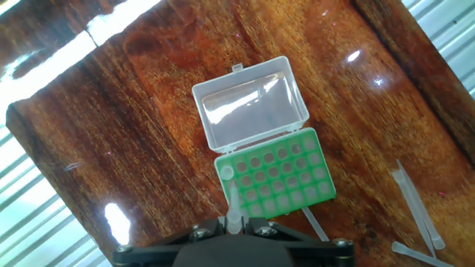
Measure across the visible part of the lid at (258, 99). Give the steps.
Real span ≈ 15.8 cm
Endpoints: (201, 118), (297, 87)
Span in pixels = √((297 − 201)² + (118 − 87)²) = 101 px
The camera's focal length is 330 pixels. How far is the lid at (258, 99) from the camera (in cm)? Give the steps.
Depth = focal length × real span ÷ span in pixels = 330 × 15.8 ÷ 101 = 51.6 cm
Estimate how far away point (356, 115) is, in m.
0.547
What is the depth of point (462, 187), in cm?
54.7
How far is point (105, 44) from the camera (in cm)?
55.2
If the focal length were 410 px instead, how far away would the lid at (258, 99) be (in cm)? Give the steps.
Depth = focal length × real span ÷ span in pixels = 410 × 15.8 ÷ 101 = 64.1 cm
